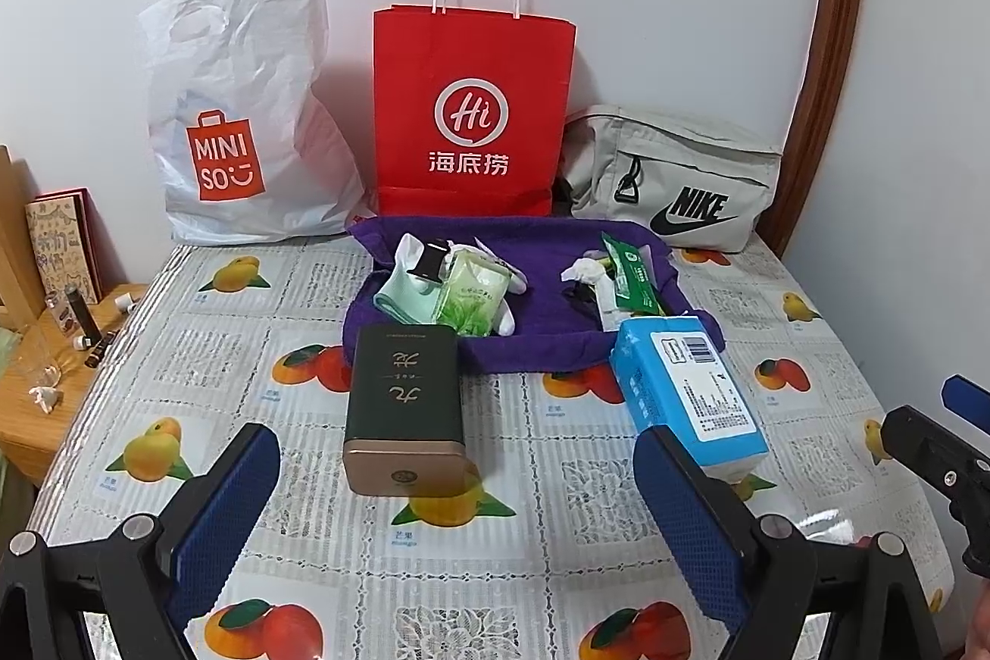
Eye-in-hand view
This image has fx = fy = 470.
- Where, left or right, would the grey Nike pouch be in a top-bottom flipped copy of the picture?
- right
- Spin the picture half a turn in its own plane. Which side of the light green tissue pack at pixel (475, 298) is the blue tissue pack at pixel (687, 390) on then, right or left?
- left
- Turning the camera which way, left or right, would succeed in moving the blue tissue pack at pixel (687, 390) toward the centre of the frame?
- right
